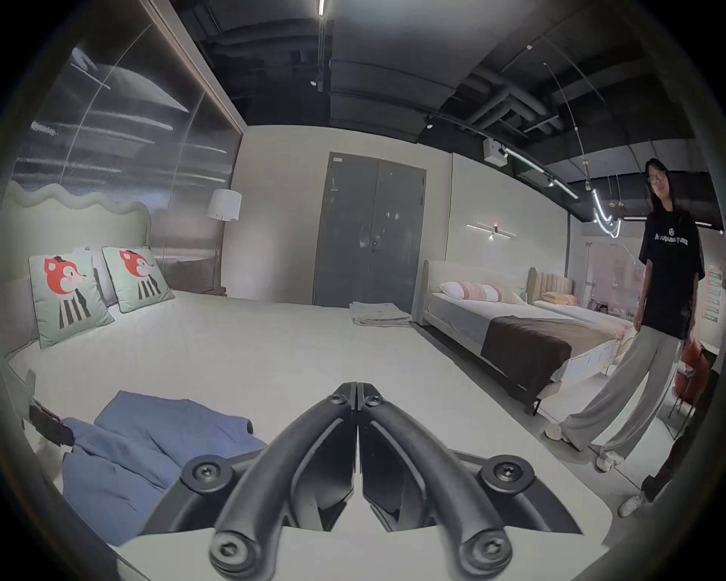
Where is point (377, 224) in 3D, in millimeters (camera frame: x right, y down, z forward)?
(204, -920, 2867)

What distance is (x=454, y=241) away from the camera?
3.047m

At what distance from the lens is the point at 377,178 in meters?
2.759

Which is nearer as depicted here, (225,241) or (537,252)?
(225,241)

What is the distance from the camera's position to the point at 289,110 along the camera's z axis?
237.5cm

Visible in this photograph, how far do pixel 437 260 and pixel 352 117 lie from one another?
2410mm

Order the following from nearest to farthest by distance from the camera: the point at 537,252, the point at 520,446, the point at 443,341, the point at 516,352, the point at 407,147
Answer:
the point at 520,446 → the point at 516,352 → the point at 443,341 → the point at 407,147 → the point at 537,252

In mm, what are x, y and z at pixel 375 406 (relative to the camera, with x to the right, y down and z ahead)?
(5, 50, 85)

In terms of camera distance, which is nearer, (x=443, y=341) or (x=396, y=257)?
(x=443, y=341)

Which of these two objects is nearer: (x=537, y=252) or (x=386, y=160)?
(x=386, y=160)

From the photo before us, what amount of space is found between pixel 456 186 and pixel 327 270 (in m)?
2.385

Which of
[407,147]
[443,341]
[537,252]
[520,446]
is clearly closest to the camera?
[520,446]

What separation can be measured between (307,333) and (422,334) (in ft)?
7.035

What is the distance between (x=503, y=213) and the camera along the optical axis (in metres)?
3.114

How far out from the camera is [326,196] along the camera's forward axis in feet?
8.856

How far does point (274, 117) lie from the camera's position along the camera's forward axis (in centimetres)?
236.4

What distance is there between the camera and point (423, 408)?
0.444 metres

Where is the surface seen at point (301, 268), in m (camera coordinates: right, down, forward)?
(-0.820, -0.312, 2.796)

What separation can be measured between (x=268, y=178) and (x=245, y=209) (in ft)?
1.752

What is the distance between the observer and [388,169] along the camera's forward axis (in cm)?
275.9

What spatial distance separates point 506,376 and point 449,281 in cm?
177.2

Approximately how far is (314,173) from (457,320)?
259.2 centimetres

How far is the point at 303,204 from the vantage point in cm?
266.8
